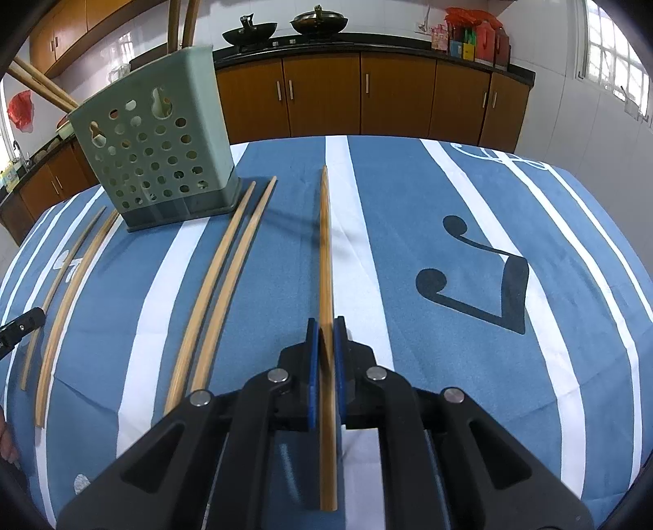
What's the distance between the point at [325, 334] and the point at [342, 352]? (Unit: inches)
1.4 inches
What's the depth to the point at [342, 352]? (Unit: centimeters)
9.1 centimeters
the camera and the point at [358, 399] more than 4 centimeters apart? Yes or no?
yes
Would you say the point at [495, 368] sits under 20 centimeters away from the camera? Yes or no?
yes
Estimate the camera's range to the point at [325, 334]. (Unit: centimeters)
12.6 centimeters
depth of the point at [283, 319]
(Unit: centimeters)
13.8 centimeters
